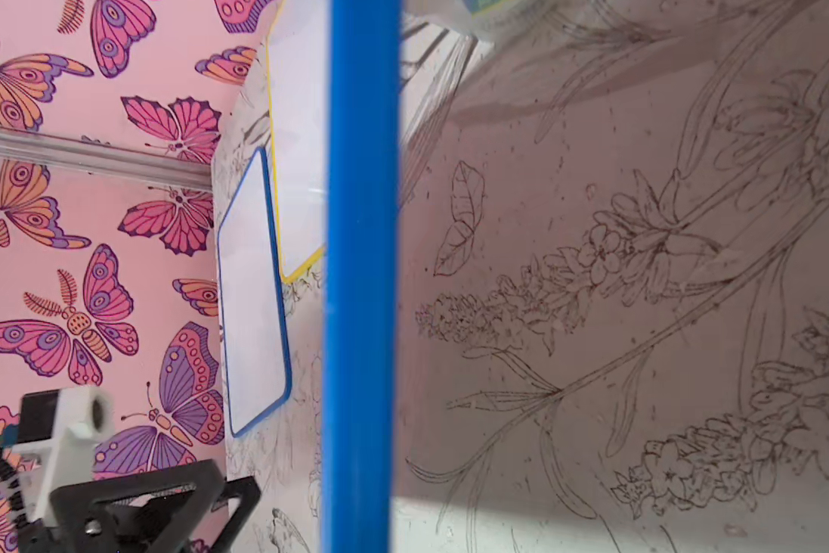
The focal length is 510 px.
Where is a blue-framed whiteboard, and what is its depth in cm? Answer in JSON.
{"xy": [248, 271], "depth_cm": 65.6}
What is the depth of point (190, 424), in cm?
79.3
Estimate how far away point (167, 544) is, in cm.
24.7
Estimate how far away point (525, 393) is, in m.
0.254
